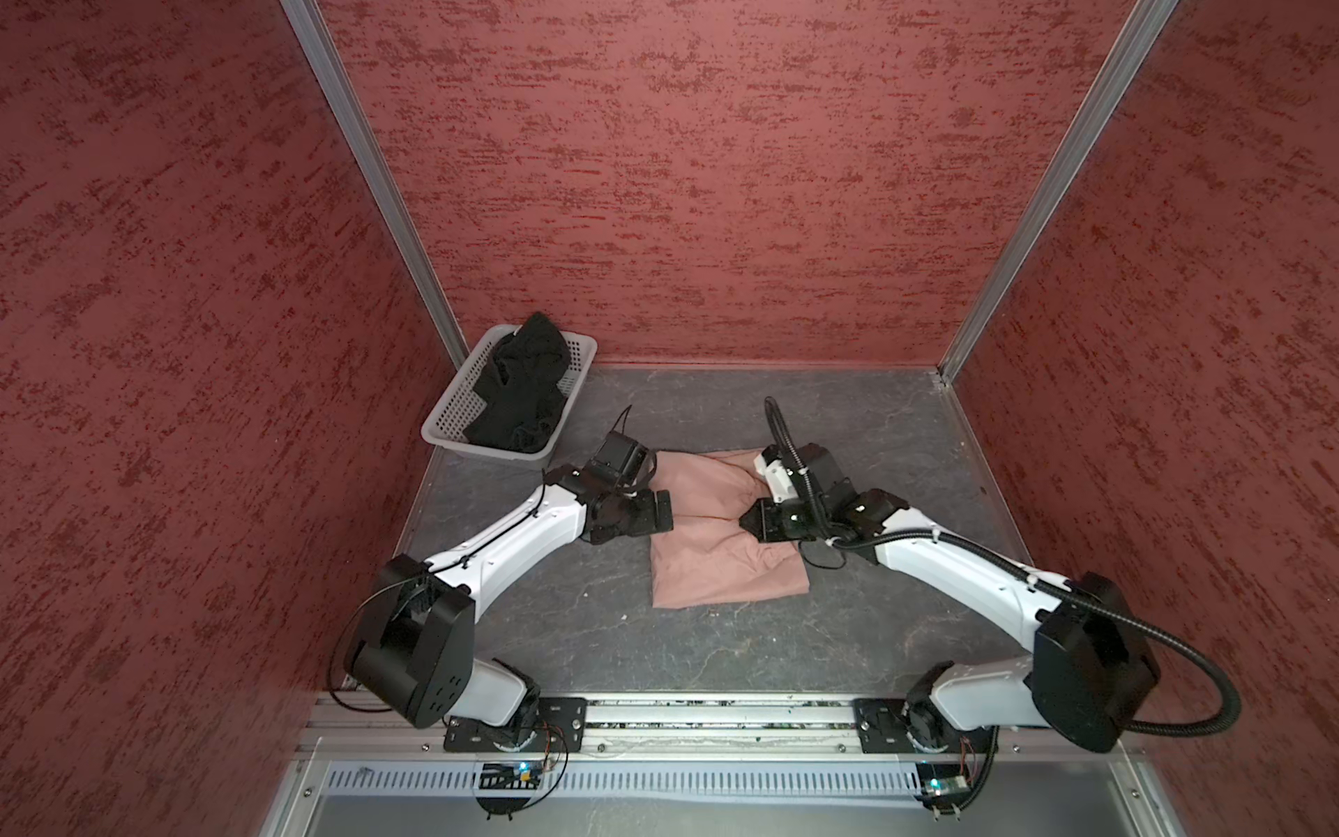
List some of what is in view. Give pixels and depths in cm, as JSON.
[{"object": "black shorts in basket", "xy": [533, 358], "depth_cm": 113.0}, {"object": "white perforated plastic basket", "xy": [580, 348], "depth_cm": 116.7}]
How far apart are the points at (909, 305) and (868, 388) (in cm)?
21.0
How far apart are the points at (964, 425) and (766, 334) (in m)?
0.518
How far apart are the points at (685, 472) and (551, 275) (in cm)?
50.0
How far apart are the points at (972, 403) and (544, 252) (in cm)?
103.1
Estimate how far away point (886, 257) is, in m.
1.031
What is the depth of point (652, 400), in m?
1.173
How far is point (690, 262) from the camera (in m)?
1.031
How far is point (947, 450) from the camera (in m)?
1.092
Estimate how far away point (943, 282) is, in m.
1.084
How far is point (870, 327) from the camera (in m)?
1.180
